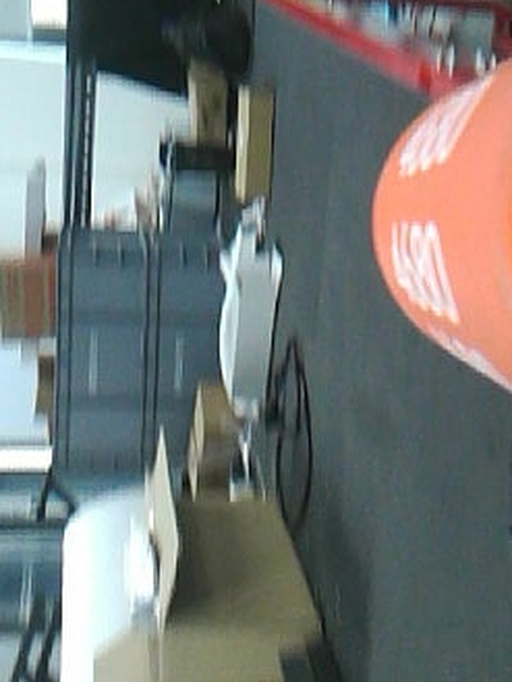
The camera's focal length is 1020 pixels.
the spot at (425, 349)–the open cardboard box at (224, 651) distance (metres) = 0.6
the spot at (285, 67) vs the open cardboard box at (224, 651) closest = open cardboard box at (224, 651)
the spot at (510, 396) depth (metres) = 0.9
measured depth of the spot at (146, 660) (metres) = 1.8
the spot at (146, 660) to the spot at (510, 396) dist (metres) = 1.1
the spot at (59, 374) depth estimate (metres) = 2.3
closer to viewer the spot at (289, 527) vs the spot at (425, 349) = spot at (425, 349)
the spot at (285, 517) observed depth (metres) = 1.8
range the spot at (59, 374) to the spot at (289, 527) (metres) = 0.7
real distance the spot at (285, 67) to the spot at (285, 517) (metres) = 0.8
